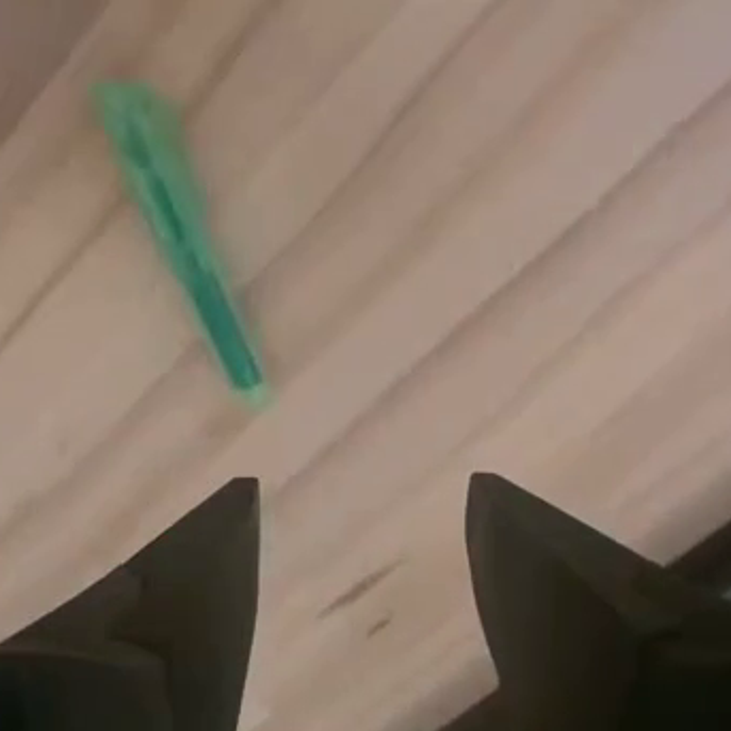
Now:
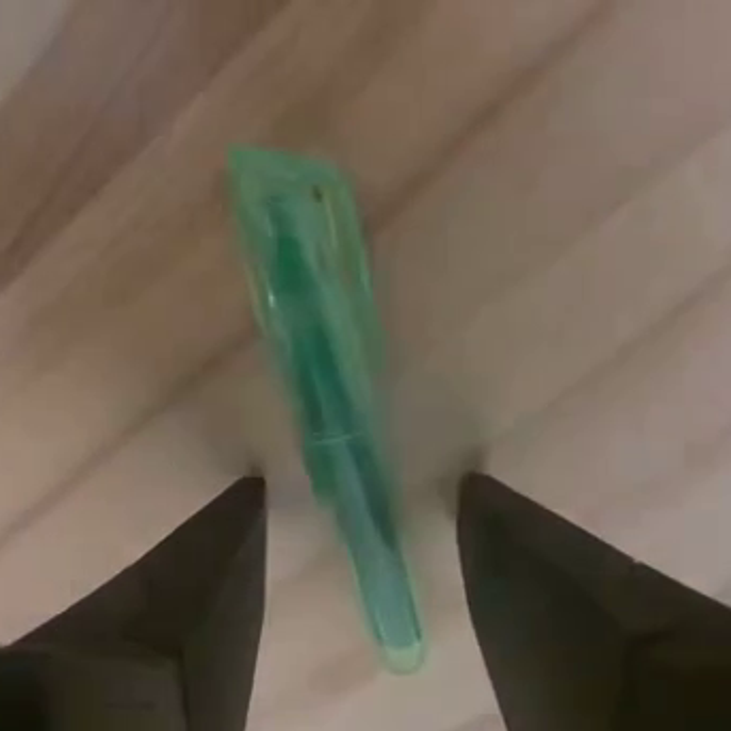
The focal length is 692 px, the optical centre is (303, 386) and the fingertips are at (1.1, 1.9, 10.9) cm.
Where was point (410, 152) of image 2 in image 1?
[198, 73]
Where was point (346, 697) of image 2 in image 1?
[230, 442]
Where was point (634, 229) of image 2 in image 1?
[336, 103]
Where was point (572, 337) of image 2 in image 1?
[319, 171]
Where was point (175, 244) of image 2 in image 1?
[75, 139]
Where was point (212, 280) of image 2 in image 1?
[101, 158]
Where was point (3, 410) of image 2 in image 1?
out of view
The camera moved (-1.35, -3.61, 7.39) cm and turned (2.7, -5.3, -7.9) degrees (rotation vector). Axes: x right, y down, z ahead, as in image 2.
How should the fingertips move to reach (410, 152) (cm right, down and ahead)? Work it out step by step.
Match in image 1: (198, 73)
Lens distortion: small
Corrected for the turn = (198, 73) rotated by (-2.7, 5.3, 7.9) degrees = (304, 107)
Shift in x = 304 - 410 = -106 px
Pixels from centre = 304 - 303 = 1 px
Depth = (focal length * move right - pixels from centre * move ahead) / shift = (692 * (-1.35) - 1 * 7.39) / (-106) = (-934.2 - 7.39) / (-106) = -941.59 / (-106) = 8.9 cm
Right of the camera = (x - centre x) * depth / focal length = (410 - 303) * 8.9 / 692 = 1.4 cm
Down from the camera = (y - centre y) * depth / focal length = (152 - 386) * 8.9 / 692 = -3.0 cm
Offset = (right, down, depth) - fingertips = (1.4, -3.0, 8.9) - (1.1, 1.9, 10.9) = (0.3, -4.9, -2.0) cm
If I closed now, would that point be between the fingertips? no
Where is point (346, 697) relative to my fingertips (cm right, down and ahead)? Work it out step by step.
Match in image 1: (230, 442)
Lens distortion: small
Corrected for the turn = (230, 442) rotated by (-2.7, 5.3, 7.9) degrees = (285, 468)
Shift in y = 468 - 697 = -229 px
Pixels from centre = 468 - 386 = 82 px
Depth = (focal length * move down - pixels from centre * move ahead) / shift = (692 * (-3.61) - 82 * 7.39) / (-229) = (-2498.12 - 605.98) / (-229) = -3104.1 / (-229) = 13.6 cm
Right of the camera = (x - centre x) * depth / focal length = (346 - 303) * 13.6 / 692 = 0.8 cm
Down from the camera = (y - centre y) * depth / focal length = (697 - 386) * 13.6 / 692 = 6.1 cm
Offset = (right, down, depth) - fingertips = (0.8, 6.1, 13.6) - (1.1, 1.9, 10.9) = (-0.3, 4.2, 2.7) cm
If I closed now, would that point be between the fingertips? no
